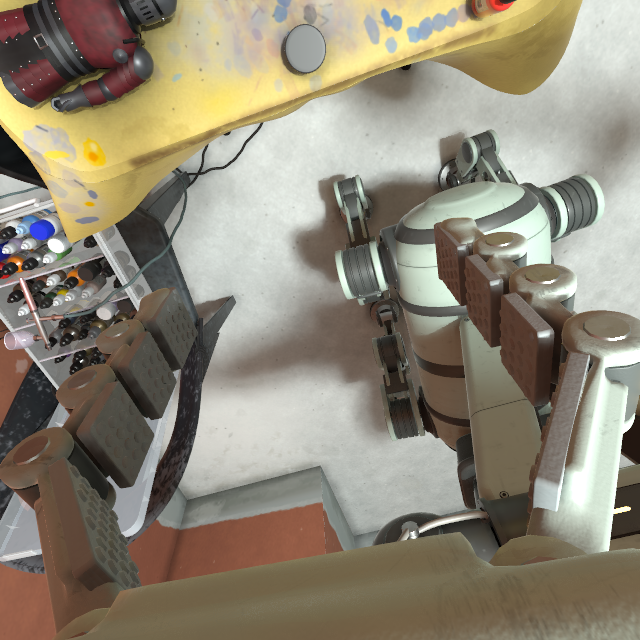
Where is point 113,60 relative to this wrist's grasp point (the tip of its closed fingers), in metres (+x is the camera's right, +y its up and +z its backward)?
(-0.175, 0.214, -0.205)

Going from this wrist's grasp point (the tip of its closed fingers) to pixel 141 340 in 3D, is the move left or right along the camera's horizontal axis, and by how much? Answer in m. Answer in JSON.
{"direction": "left", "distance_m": 0.051}

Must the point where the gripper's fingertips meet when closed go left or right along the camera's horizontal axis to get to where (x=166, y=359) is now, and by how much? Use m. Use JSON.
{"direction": "left", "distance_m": 0.050}

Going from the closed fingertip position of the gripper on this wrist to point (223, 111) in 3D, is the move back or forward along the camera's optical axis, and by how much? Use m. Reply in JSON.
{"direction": "forward", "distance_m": 0.264}

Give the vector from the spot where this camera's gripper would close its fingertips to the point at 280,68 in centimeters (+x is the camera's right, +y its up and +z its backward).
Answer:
(-3.4, 23.4, -24.8)

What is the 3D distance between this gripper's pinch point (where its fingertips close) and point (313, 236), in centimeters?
106.3

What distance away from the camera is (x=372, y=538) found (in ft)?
6.16

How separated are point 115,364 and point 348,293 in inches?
24.55

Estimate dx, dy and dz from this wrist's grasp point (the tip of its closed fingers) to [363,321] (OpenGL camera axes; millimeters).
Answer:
(146, -15, -1188)

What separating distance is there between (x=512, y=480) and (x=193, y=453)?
56.00 inches

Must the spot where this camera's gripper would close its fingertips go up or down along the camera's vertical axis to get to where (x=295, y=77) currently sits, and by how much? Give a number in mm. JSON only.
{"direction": "up", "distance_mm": 228}

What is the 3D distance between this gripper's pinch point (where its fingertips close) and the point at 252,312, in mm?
1171

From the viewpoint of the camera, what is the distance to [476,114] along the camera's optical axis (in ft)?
3.44

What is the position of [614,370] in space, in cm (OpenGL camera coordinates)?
(5.6, -1.0, -7.8)

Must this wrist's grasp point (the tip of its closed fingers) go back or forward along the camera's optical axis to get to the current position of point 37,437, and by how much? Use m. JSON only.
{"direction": "back", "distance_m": 0.055}

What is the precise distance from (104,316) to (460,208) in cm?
65.7

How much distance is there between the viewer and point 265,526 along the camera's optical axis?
4.949 ft

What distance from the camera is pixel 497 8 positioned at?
347mm

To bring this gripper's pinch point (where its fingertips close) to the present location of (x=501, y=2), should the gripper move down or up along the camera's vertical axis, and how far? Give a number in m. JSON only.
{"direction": "up", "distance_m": 0.253}

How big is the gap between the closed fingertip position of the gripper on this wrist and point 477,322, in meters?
0.06
